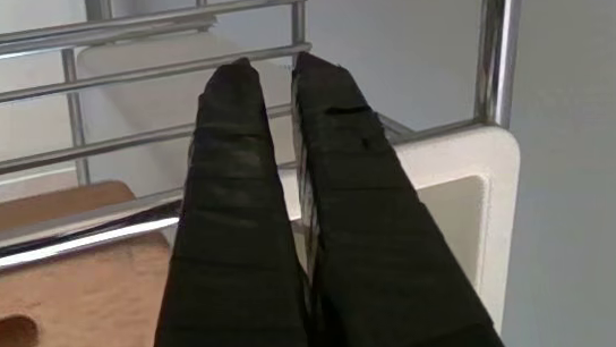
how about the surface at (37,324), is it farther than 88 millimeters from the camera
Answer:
Yes
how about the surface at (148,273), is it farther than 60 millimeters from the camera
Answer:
Yes
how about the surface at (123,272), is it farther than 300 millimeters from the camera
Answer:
No
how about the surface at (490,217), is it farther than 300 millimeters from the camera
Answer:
No
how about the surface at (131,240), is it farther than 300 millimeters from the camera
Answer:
No
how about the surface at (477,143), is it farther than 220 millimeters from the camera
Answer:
No
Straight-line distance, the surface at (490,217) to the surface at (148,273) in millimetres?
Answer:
81 millimeters
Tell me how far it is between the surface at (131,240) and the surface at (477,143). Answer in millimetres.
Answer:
78 millimeters
